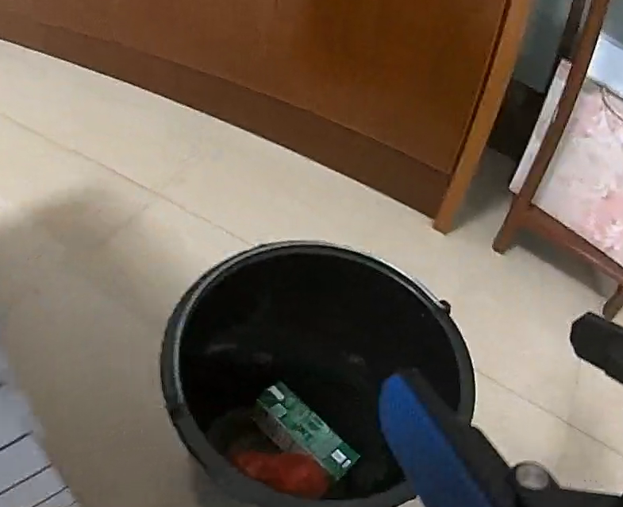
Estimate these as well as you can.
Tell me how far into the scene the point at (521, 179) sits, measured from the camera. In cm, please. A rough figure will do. ~84 cm
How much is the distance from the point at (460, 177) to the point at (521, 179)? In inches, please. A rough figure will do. ~5 in
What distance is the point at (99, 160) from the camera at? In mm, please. ~841 mm
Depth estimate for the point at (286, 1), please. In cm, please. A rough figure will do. ~77 cm
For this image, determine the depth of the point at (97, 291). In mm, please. ~636 mm
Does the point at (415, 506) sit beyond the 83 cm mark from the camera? no
